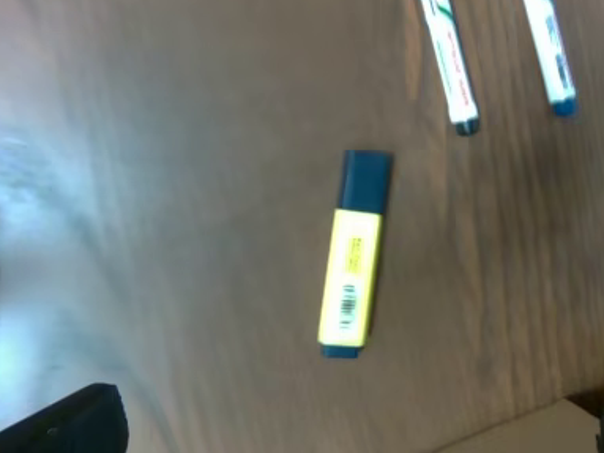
Suppose two copies of the white marker located at (437, 8) slid sideways at the same speed in opposite directions. Which way, left or right, is the one that exits the photo last going?
left
Which direction, right or left, is a sideways-moving arm going if it passes over the white marker located at (437, 8) before the highlighter located at (346, 313)?
left
